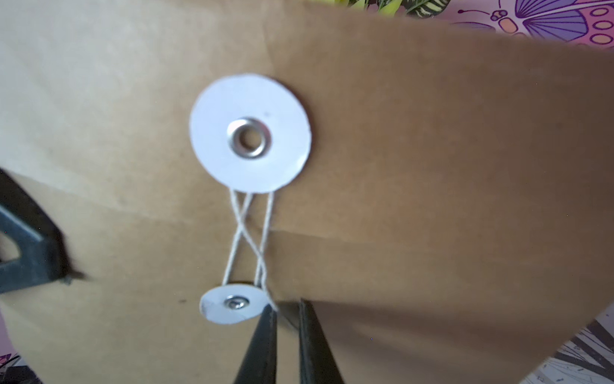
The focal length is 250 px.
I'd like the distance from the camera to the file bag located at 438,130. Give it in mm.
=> Approximately 58mm.
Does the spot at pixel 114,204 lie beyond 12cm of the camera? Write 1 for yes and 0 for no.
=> 0
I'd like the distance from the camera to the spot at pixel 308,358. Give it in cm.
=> Roughly 7.1cm.
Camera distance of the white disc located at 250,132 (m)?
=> 0.055m, roughly.
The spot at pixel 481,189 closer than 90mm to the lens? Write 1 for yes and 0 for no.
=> 1
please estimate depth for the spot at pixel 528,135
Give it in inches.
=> Close to 2.3in.
